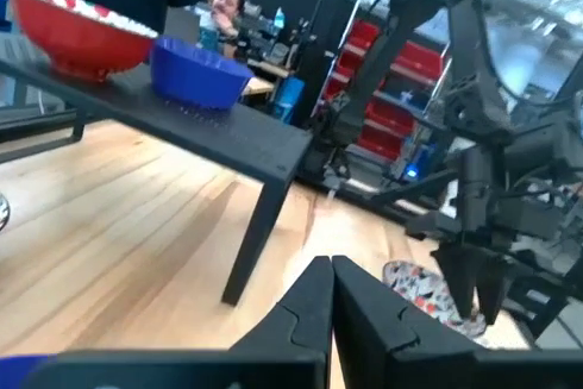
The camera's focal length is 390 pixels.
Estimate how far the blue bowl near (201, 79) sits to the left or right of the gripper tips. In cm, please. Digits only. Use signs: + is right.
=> -11.1
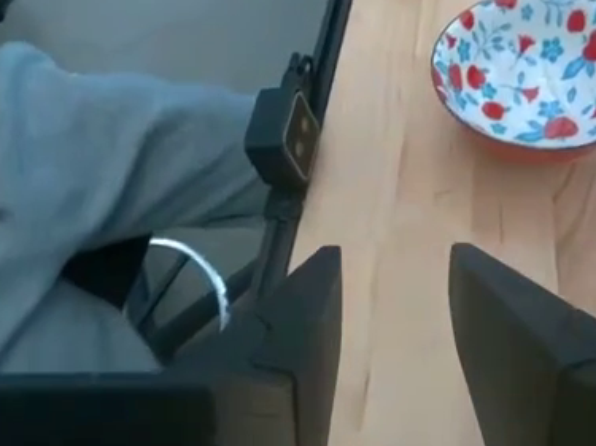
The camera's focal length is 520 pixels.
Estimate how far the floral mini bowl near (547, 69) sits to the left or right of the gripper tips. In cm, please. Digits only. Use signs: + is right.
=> +11.7
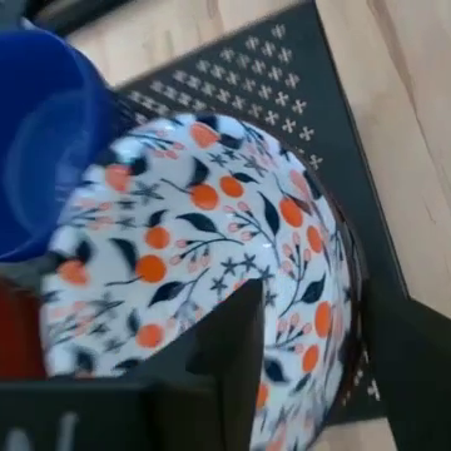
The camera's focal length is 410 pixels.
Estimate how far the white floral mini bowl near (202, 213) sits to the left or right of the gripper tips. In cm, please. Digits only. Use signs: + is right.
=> -3.9
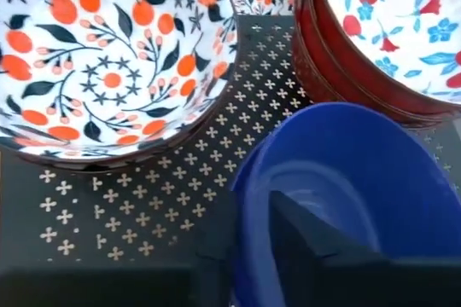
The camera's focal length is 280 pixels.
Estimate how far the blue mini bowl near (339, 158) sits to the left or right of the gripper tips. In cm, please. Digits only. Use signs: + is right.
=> +5.0
